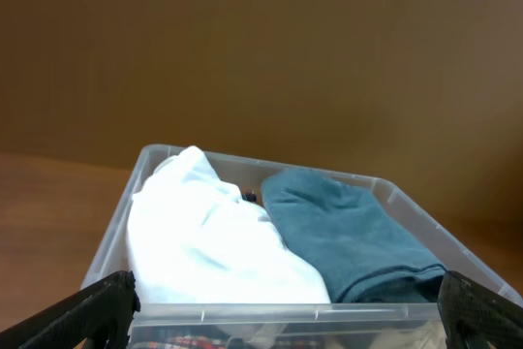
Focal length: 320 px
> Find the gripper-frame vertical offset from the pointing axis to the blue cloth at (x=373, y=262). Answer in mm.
141 millimetres down
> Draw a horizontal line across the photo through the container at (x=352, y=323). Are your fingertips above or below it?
above
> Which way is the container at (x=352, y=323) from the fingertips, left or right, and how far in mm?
47 millimetres right
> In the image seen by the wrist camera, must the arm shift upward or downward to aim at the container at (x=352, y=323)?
down
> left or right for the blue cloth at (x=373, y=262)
right
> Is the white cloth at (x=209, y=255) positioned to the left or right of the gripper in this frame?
left
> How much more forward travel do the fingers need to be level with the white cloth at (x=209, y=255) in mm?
138 millimetres
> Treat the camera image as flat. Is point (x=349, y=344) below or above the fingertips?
below
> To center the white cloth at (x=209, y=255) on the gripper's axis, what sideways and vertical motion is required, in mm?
69 millimetres left, then 106 millimetres down
